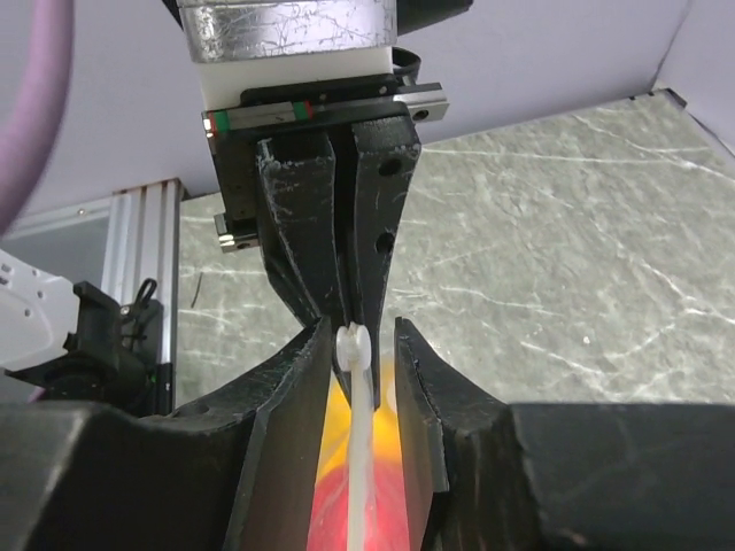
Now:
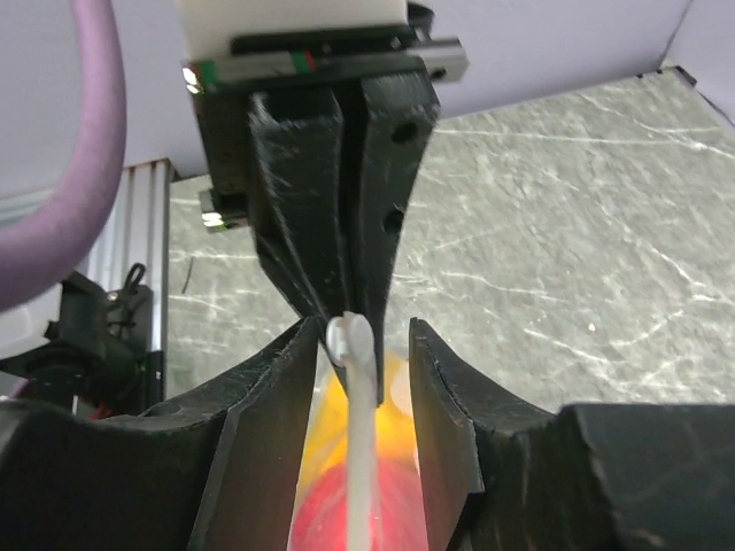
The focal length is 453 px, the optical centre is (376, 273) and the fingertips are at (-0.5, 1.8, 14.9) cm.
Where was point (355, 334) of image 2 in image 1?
[359, 342]
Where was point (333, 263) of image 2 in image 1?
[332, 280]
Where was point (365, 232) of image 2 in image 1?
[360, 253]
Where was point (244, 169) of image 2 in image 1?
[253, 198]
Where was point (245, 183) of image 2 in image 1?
[254, 210]
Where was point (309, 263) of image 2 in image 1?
[310, 280]
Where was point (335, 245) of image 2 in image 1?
[334, 264]
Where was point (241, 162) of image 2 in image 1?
[251, 193]
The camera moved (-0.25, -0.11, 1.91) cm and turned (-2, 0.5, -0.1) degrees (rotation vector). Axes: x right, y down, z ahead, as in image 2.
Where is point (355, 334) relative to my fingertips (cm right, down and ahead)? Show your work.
Same point in image 1: (359, 342)
Lens distortion: small
Corrected for the turn = (359, 342) rotated by (2, -0.5, 0.1) degrees = (355, 326)
Shift in y = 326 - 334 = -8 px, too small to triangulate
Depth ≈ 15.6 cm
Right of the camera = (x - centre x) · depth / focal length = (355 - 376) · 15.6 / 453 = -0.7 cm
Down from the camera = (y - centre y) · depth / focal length = (334 - 273) · 15.6 / 453 = 2.1 cm
Offset = (right, down, depth) - fingertips = (-0.7, 2.1, 15.6) - (-0.5, 1.8, 14.9) = (-0.2, 0.3, 0.7) cm
If I closed now, would that point be between the fingertips? yes
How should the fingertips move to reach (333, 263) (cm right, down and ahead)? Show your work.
Same point in image 1: (332, 280)
Lens distortion: small
Corrected for the turn = (332, 280) rotated by (2, -0.5, 0.1) degrees = (328, 264)
Shift in x = 328 - 333 = -5 px, too small to triangulate
Depth ≈ 14.9 cm
Right of the camera = (x - centre x) · depth / focal length = (333 - 376) · 14.9 / 453 = -1.4 cm
Down from the camera = (y - centre y) · depth / focal length = (263 - 273) · 14.9 / 453 = -0.3 cm
Offset = (right, down, depth) - fingertips = (-1.4, -0.3, 14.9) - (-0.5, 1.8, 14.9) = (-0.9, -2.1, 0.0) cm
If I closed now, would that point be between the fingertips? no
